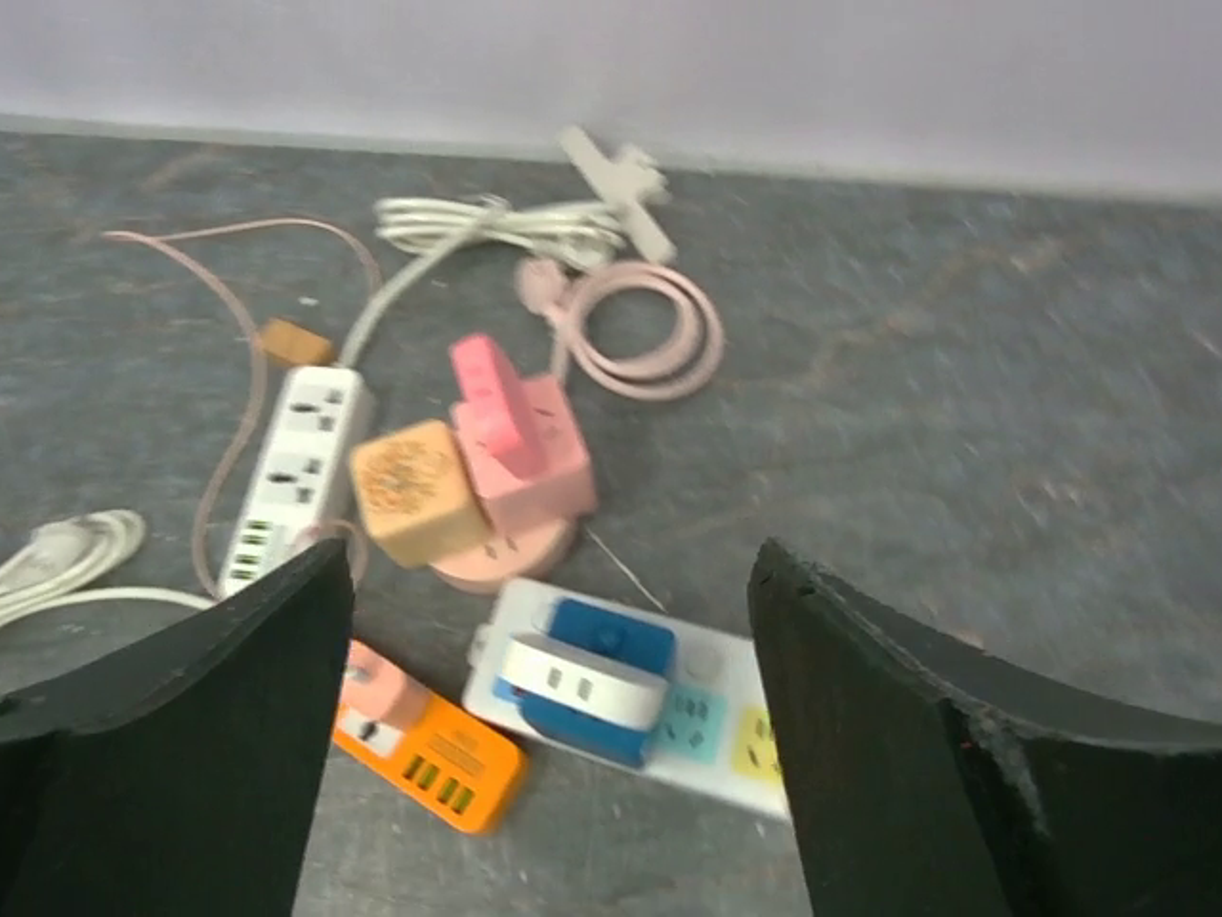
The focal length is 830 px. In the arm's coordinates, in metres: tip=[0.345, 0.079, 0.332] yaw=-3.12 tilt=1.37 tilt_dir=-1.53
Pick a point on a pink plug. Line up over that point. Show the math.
Pink plug: pixel (499, 419)
Where the gripper would land: (627, 746)
Gap right in the picture ≈ -0.049 m
Gap up in the picture ≈ 0.133 m
Picture right, in the arm's axes = (cos(yaw), sin(yaw)) = (cos(-3.12), sin(-3.12)) = (-1.000, -0.022)
Picture up, in the arm's axes = (-sin(yaw), cos(yaw)) = (0.022, -1.000)
Move = gap right × picture right + gap up × picture up = -0.049 × (-1.000, -0.022) + 0.133 × (0.022, -1.000) = (0.052, -0.132) m
New position = tip + move = (0.345, 0.079) + (0.052, -0.132) = (0.397, -0.053) m
Distance to move = √(0.052² + (-0.132)²) = 0.142 m
Lined up before moving (within 0.02 m)? 0.142 ≥ 0.02, so no
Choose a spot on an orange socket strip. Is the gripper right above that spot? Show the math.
Orange socket strip: pixel (447, 759)
Where the gripper would land: (627, 746)
Gap right in the picture ≈ -0.095 m
Gap up in the picture ≈ 0.004 m
Picture right, in the arm's axes = (cos(yaw), sin(yaw)) = (cos(-3.12), sin(-3.12)) = (-1.000, -0.022)
Picture up, in the arm's axes = (-sin(yaw), cos(yaw)) = (0.022, -1.000)
Move = gap right × picture right + gap up × picture up = -0.095 × (-1.000, -0.022) + 0.004 × (0.022, -1.000) = (0.095, -0.002) m
New position = tip + move = (0.345, 0.079) + (0.095, -0.002) = (0.440, 0.077) m
Distance to move = √(0.095² + (-0.002)²) = 0.095 m
Lined up (within 0.02 m)? 0.095 ≥ 0.02, so no
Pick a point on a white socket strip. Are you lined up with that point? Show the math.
White socket strip: pixel (317, 425)
Where the gripper would land: (627, 746)
Gap right in the picture ≈ -0.190 m
Gap up in the picture ≈ 0.205 m
Picture right, in the arm's axes = (cos(yaw), sin(yaw)) = (cos(-3.12), sin(-3.12)) = (-1.000, -0.022)
Picture up, in the arm's axes = (-sin(yaw), cos(yaw)) = (0.022, -1.000)
Move = gap right × picture right + gap up × picture up = -0.190 × (-1.000, -0.022) + 0.205 × (0.022, -1.000) = (0.195, -0.201) m
New position = tip + move = (0.345, 0.079) + (0.195, -0.201) = (0.540, -0.122) m
Distance to move = √(0.195² + (-0.201)²) = 0.280 m
Lined up (within 0.02 m)? 0.280 ≥ 0.02, so no
